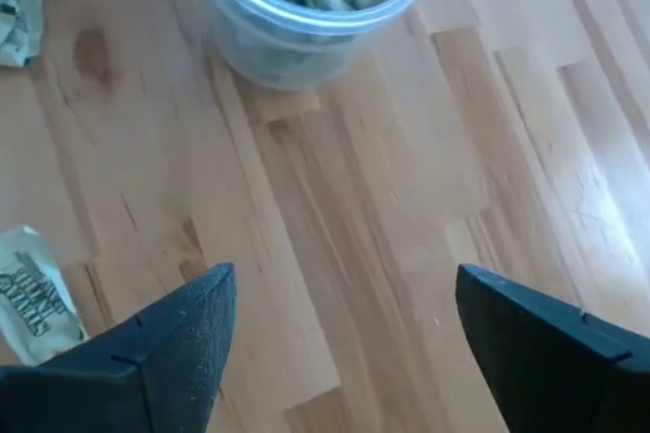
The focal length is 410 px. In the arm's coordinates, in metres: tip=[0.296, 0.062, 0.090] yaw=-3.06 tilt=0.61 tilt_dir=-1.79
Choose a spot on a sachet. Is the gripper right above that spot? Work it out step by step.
Sachet: at (21, 301)
Where the gripper would land: (292, 289)
Offset right in the image ~ -0.121 m
Offset up in the image ~ -0.006 m
Image right, in the arm's axes = (cos(yaw), sin(yaw)) = (cos(-3.06), sin(-3.06)) = (-0.997, -0.082)
Image up, in the arm's axes = (-sin(yaw), cos(yaw)) = (0.082, -0.997)
Move = offset right * image right + offset up * image up = -0.121 * (-0.997, -0.082) + (-0.006) * (0.082, -0.997) = (0.120, 0.016) m
New position = tip + move = (0.296, 0.062) + (0.120, 0.016) = (0.416, 0.078) m
Length of the move = sqrt(0.120**2 + 0.016**2) = 0.121 m
Lined up (within 0.02 m)? 0.121 >= 0.02, so no
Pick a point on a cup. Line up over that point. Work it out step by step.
Cup: at (307, 28)
Where the gripper would land: (292, 289)
Offset right in the image ~ -0.009 m (as if seen from straight overhead; perspective puts the point's pixel right of the landing spot)
Offset up in the image ~ 0.092 m
Image right, in the arm's axes = (cos(yaw), sin(yaw)) = (cos(-3.06), sin(-3.06)) = (-0.997, -0.082)
Image up, in the arm's axes = (-sin(yaw), cos(yaw)) = (0.082, -0.997)
Move = offset right * image right + offset up * image up = -0.009 * (-0.997, -0.082) + 0.092 * (0.082, -0.997) = (0.017, -0.091) m
New position = tip + move = (0.296, 0.062) + (0.017, -0.091) = (0.313, -0.029) m
Length of the move = sqrt(0.017**2 + (-0.091)**2) = 0.093 m
Lined up already (within 0.02 m)? 0.093 >= 0.02, so no
